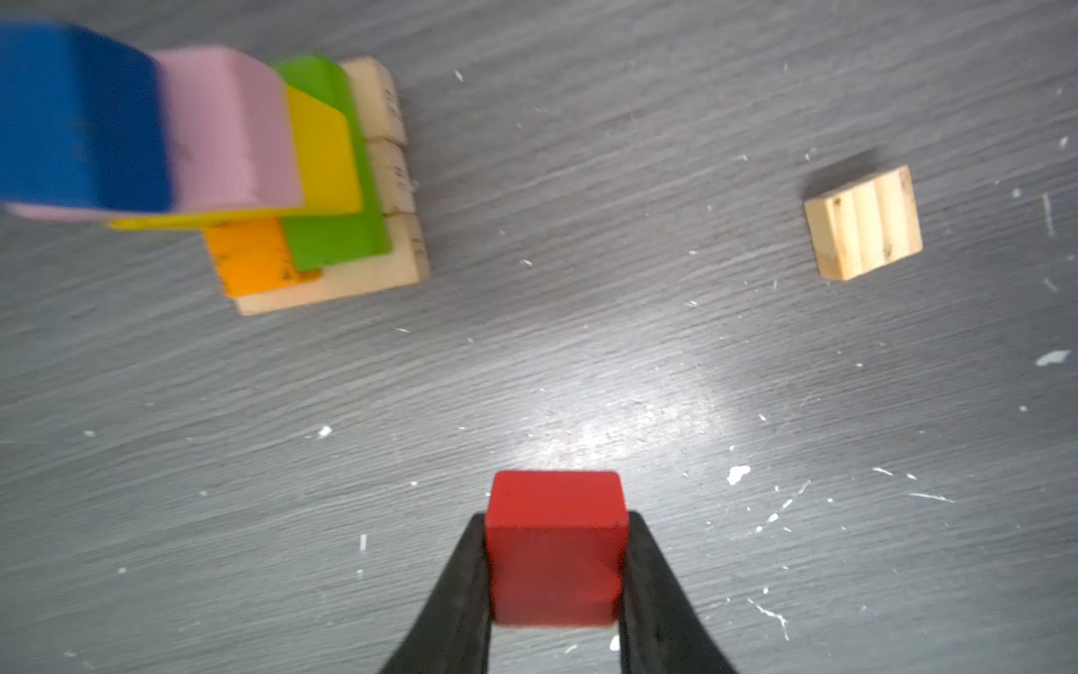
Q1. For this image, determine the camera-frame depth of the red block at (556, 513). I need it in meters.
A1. Approximately 0.076 meters

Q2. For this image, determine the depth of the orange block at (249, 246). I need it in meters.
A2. Approximately 0.129 meters

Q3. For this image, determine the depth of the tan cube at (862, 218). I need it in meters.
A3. Approximately 0.135 meters

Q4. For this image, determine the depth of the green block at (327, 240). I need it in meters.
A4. Approximately 0.128 meters

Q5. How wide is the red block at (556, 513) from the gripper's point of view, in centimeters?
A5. Approximately 2.7 centimeters

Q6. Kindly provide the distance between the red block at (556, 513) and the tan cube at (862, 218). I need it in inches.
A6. Approximately 5.7 inches

